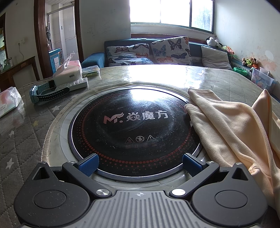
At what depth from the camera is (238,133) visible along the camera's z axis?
0.539ft

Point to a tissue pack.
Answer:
(8,100)

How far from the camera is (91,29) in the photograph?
1469mm

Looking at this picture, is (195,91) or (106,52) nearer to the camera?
(195,91)

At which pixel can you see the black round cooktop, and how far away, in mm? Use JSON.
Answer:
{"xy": [132, 129], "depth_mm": 198}

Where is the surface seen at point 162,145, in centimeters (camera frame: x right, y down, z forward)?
(3.0, 3.0, 17.5)

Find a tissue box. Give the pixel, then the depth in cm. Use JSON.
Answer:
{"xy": [67, 72], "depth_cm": 30.7}

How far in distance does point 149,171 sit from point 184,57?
1988 mm

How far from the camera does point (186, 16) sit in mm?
2004

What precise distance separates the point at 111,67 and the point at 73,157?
408 millimetres

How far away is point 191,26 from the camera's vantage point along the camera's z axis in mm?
2161

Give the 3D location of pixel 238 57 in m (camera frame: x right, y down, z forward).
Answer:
(1.944, -1.314, 1.781)

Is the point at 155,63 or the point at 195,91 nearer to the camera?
the point at 195,91

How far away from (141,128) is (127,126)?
2.3cm

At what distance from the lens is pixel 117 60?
59.14 inches

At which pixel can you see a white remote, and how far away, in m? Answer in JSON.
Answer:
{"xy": [73, 86], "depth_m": 0.300}

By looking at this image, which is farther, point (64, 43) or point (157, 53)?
point (64, 43)

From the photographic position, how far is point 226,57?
1.72m

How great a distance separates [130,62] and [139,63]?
0.11 meters

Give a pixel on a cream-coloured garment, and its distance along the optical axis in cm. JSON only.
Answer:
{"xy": [233, 127], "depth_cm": 17.7}

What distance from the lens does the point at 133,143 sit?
0.582ft

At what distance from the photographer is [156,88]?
1.032 feet

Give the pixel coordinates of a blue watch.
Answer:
[45,92]
